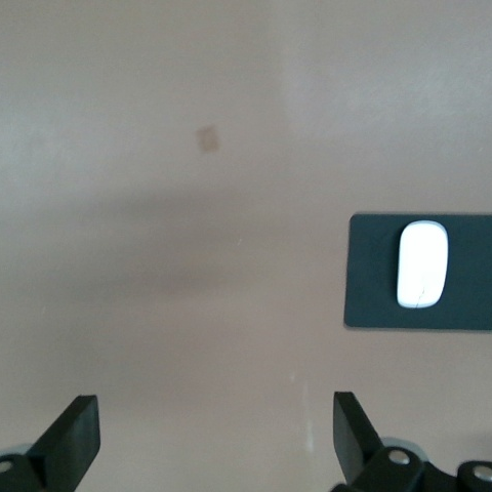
I need to move sideways to line up with the mouse at pixel (421, 264), and the move is 237 mm right.
The gripper's remaining advance to be level with the mouse at pixel (421, 264) is 342 mm.
Measured in the wrist cam image, the mouse at pixel (421, 264)'s vertical distance from the end effector's aim line is 14 mm up.
